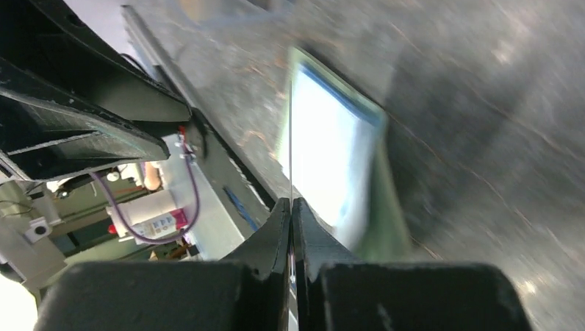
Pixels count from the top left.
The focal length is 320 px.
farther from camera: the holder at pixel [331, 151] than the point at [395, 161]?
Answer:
yes
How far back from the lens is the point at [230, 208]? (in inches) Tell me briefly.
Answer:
17.7 inches.
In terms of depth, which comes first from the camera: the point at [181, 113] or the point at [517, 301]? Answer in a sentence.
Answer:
The nearer one is the point at [517, 301].
